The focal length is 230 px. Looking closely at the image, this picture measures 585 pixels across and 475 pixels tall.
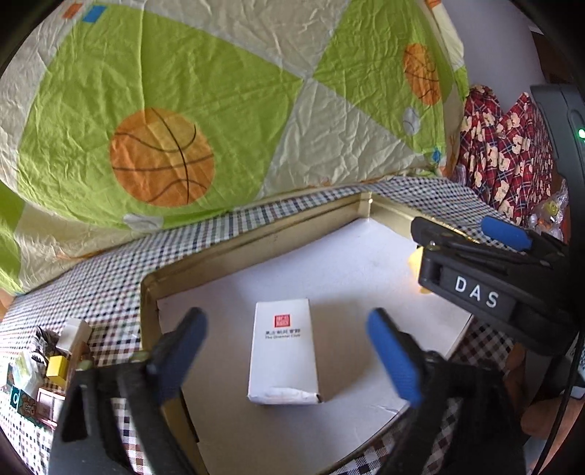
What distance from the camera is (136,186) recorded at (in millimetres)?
267

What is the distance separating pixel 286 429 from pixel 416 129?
0.562 meters

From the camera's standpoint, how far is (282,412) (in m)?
0.118

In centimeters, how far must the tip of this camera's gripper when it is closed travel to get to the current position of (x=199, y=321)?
5.4

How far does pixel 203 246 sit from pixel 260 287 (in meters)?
0.132

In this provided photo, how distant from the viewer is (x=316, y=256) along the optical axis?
0.817 feet

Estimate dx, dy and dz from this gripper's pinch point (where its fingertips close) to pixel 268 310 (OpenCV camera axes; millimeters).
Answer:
(-12, 10, 32)

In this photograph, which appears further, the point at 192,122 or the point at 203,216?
the point at 203,216

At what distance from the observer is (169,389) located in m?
0.061

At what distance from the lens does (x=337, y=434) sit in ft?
0.328

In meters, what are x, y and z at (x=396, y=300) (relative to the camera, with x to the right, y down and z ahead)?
(0.102, 0.046, 0.183)

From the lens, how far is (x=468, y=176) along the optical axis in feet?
1.604

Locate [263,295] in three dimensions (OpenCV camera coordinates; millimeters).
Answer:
(-21, 44, 210)

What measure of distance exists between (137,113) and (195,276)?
0.801 ft

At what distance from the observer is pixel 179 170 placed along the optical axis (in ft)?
0.935

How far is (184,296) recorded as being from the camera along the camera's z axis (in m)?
0.208

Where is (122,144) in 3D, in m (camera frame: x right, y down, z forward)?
(-0.232, -0.149, 0.229)

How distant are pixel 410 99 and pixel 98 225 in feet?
2.167

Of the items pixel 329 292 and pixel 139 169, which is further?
pixel 139 169

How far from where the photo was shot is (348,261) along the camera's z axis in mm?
237

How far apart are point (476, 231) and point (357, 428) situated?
331 mm

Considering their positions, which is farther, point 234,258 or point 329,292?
point 234,258

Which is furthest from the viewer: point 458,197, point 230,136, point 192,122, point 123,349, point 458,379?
point 458,197

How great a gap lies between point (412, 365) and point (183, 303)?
20.2cm

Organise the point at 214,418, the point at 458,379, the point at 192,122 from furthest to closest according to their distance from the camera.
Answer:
the point at 192,122 → the point at 214,418 → the point at 458,379

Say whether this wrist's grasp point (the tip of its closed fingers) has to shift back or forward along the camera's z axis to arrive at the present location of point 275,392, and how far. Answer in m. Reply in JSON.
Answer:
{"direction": "back", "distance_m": 0.021}

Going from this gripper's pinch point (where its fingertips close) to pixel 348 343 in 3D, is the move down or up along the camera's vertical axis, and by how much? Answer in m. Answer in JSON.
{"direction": "down", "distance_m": 0.038}
